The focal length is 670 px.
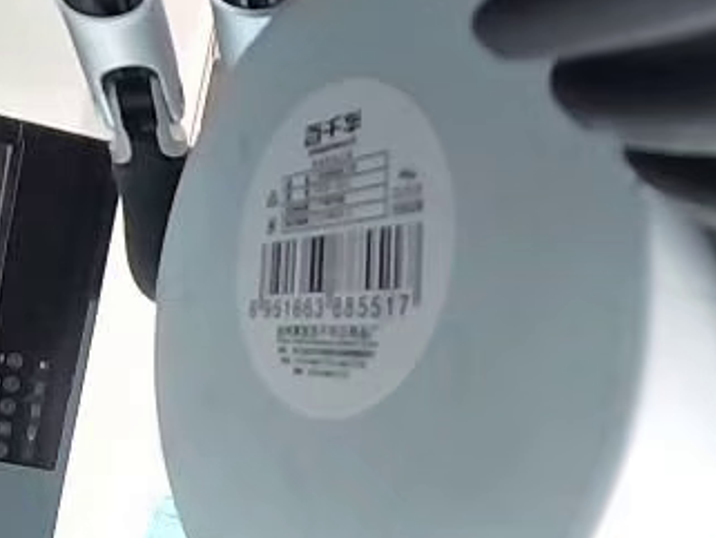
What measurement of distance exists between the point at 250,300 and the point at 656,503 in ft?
0.196

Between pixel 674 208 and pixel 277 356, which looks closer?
pixel 674 208

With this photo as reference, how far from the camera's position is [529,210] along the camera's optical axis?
67 mm

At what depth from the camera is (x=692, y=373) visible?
0.064 m

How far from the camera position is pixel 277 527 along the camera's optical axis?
0.305 ft

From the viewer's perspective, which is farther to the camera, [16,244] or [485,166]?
[16,244]

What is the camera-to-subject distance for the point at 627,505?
0.063m

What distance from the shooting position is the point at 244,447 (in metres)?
0.100

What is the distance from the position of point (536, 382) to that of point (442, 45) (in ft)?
0.127

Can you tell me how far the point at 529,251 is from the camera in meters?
0.067

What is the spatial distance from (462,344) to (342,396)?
0.066 feet

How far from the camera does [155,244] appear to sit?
138mm

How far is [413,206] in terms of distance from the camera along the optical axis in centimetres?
7.8

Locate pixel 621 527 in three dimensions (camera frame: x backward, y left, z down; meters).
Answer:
(-0.064, -0.025, 0.024)

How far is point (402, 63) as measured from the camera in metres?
0.080

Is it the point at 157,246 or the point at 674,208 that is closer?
the point at 674,208

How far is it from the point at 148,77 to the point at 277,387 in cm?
6.7

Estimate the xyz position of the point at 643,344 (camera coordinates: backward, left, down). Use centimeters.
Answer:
(-6.0, -2.6, 0.7)

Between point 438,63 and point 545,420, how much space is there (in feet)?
0.134

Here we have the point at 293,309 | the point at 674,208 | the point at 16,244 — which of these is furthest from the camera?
the point at 16,244

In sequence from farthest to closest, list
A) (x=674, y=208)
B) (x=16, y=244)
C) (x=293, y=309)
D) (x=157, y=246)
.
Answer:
(x=16, y=244) → (x=157, y=246) → (x=293, y=309) → (x=674, y=208)

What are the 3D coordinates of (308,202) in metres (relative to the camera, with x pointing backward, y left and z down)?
(-0.092, 0.006, -0.009)
